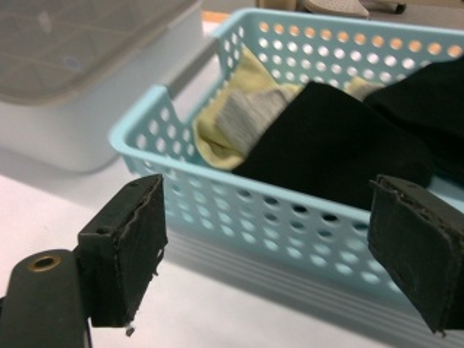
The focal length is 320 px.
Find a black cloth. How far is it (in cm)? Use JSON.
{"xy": [329, 144], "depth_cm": 19.8}
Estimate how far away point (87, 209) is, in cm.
24.9
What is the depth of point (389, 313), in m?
0.186
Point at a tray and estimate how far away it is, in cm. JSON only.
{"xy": [305, 231], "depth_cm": 16.9}
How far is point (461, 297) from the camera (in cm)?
6.6
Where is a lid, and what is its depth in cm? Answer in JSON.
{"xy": [23, 50], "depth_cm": 32.6}
